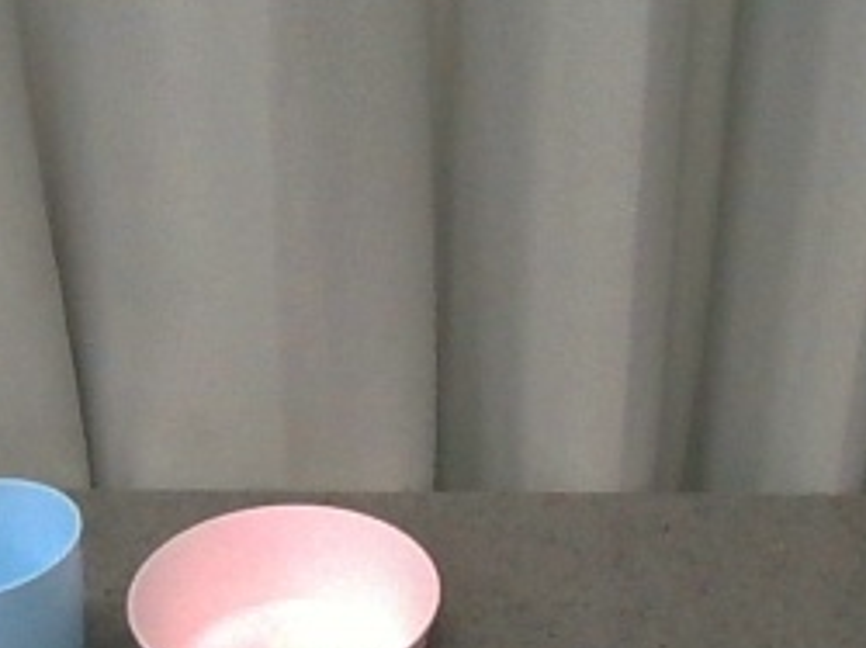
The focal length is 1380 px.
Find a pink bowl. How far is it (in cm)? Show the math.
Pixel: (278, 622)
Endpoints: (133, 634), (427, 634)
Span in the image = 427 - 133 = 294 px
Real span ~ 11.3 cm
Distance from the camera = focal length * real span / span in the image = 1380 * 11.3 / 294 = 53.0 cm
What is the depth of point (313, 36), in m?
0.565
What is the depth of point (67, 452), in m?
0.682
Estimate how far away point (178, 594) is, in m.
0.560
